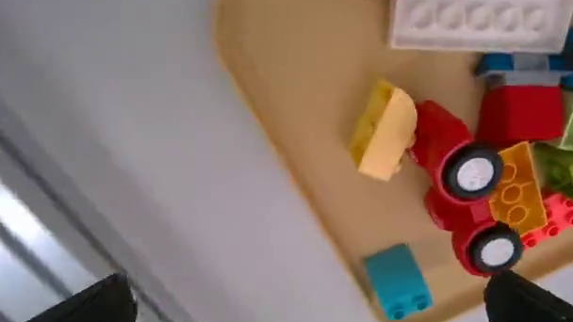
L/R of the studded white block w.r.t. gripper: right
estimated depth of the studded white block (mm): 198
